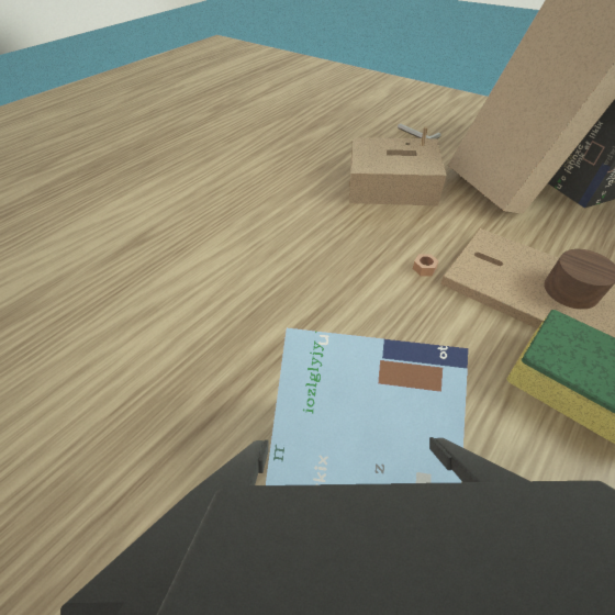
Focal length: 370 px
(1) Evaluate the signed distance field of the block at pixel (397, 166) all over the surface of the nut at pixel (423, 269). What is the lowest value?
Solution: approx. 9.3 cm
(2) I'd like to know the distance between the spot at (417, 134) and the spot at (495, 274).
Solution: approx. 28.2 cm
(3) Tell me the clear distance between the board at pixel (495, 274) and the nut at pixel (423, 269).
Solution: approx. 1.1 cm
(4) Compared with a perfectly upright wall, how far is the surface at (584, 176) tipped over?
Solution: approx. 0 deg
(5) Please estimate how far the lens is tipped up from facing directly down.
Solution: approx. 40 deg
